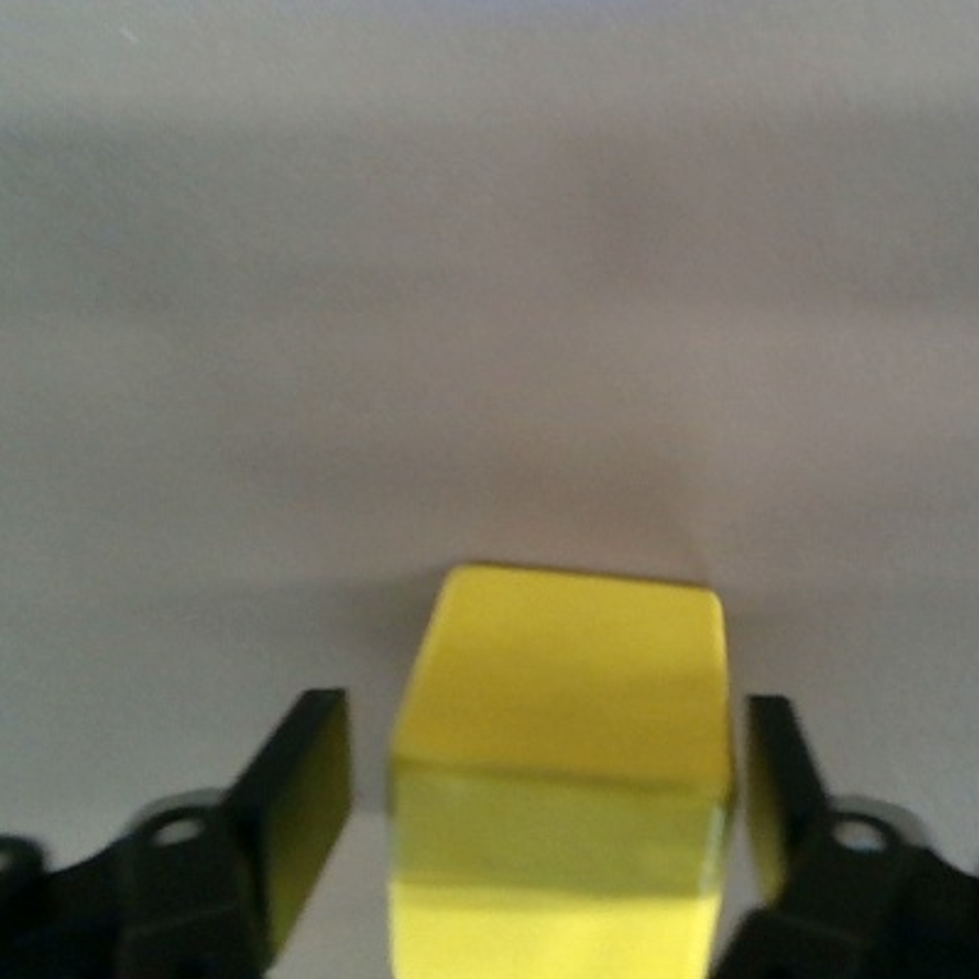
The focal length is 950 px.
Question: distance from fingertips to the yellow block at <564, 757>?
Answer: 4 cm away.

